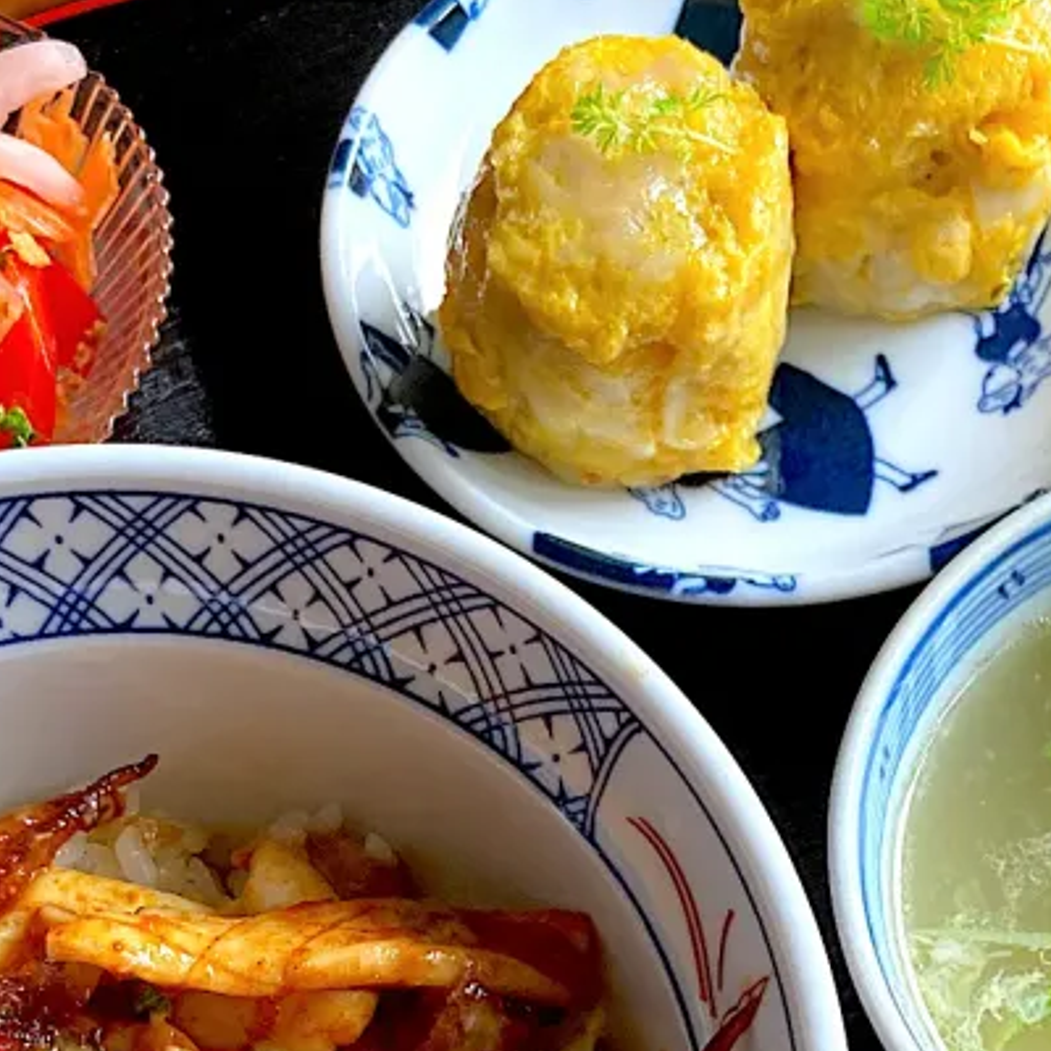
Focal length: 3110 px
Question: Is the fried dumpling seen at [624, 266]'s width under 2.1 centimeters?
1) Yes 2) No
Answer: 2

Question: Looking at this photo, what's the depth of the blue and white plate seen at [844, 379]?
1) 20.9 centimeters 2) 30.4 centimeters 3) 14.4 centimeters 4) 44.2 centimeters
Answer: 4

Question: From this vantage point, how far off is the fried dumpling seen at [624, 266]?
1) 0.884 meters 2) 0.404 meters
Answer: 2

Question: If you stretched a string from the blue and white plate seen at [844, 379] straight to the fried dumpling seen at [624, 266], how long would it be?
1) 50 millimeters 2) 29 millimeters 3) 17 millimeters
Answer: 1

